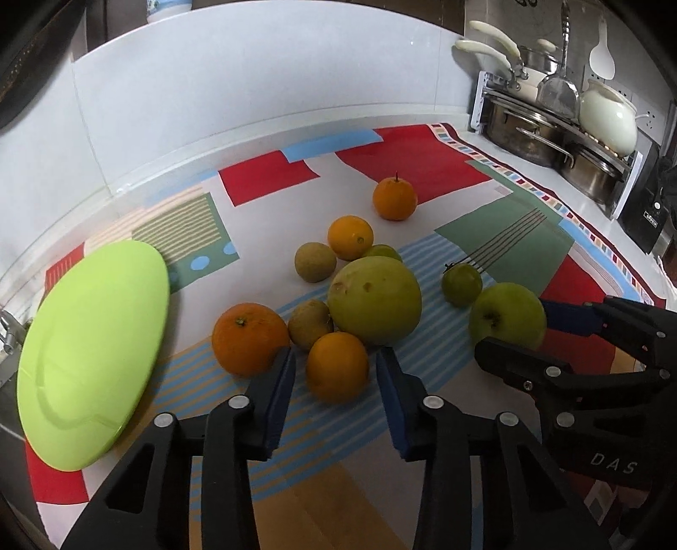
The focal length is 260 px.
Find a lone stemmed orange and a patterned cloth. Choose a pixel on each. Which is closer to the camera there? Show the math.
Lone stemmed orange: pixel (394, 199), depth ≈ 20.9 cm
Patterned cloth: pixel (423, 161), depth ≈ 31.6 cm
Compare the depths: 20.9 < 31.6
Closer to the camera: lone stemmed orange
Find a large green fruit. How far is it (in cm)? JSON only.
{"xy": [375, 301], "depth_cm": 11.8}
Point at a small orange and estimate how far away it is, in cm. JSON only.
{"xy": [337, 367], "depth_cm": 11.0}
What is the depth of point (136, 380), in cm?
11.3
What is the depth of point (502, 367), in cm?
10.3
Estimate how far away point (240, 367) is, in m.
0.119
